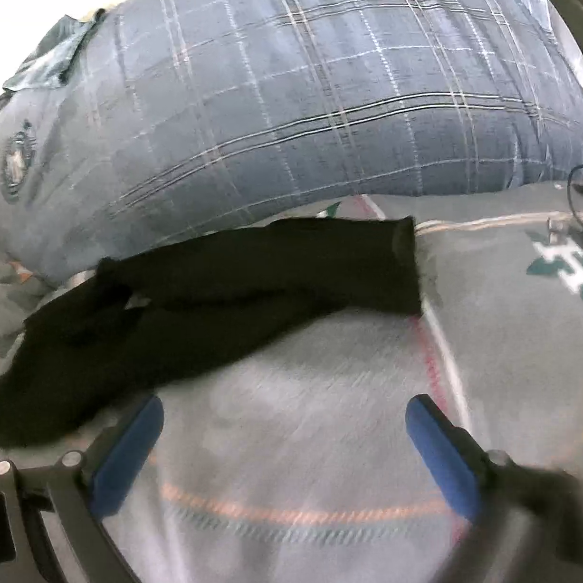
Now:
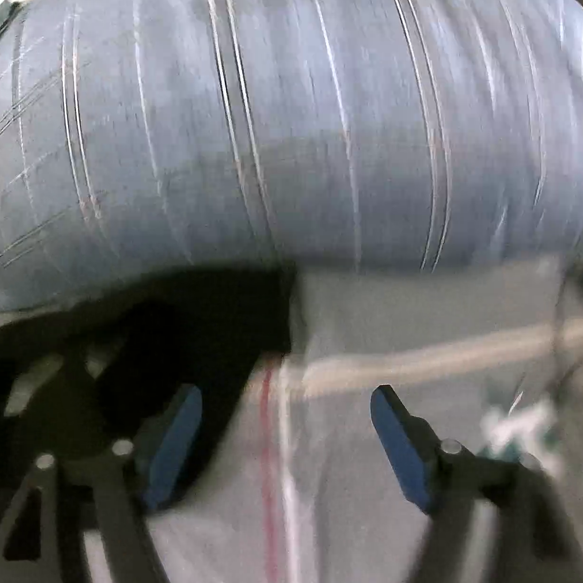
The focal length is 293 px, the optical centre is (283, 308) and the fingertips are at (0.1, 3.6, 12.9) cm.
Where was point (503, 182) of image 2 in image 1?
[511, 123]
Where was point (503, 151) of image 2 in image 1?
[506, 100]
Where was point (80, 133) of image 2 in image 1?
[200, 101]
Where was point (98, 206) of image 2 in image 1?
[219, 154]
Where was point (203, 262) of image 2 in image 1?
[307, 191]
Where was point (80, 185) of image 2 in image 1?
[202, 137]
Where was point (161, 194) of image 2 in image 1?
[275, 142]
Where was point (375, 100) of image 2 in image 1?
[413, 73]
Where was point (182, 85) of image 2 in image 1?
[282, 68]
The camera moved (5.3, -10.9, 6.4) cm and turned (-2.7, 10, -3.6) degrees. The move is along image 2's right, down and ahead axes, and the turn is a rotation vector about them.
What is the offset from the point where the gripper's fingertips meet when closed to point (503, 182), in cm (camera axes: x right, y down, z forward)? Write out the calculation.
Same point in image 1: (511, 123)
Lens distortion: too large to triangulate
Estimated depth ≈ 18.9 cm
Right of the camera ≈ 19.7 cm
Down from the camera ≈ -11.3 cm
Offset = (right, down, depth) − fingertips = (19.7, -11.3, 18.9) − (0.1, 3.6, 12.9) = (19.6, -14.9, 6.0) cm
Is that point where the fingertips would close? no
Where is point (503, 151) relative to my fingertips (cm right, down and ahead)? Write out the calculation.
Same point in image 1: (506, 100)
Lens distortion: too large to triangulate
Estimated depth ≈ 17.4 cm
Right of the camera ≈ 19.3 cm
Down from the camera ≈ -13.8 cm
Offset = (right, down, depth) − fingertips = (19.3, -13.8, 17.4) − (0.1, 3.6, 12.9) = (19.2, -17.4, 4.5) cm
Is that point where the fingertips would close? no
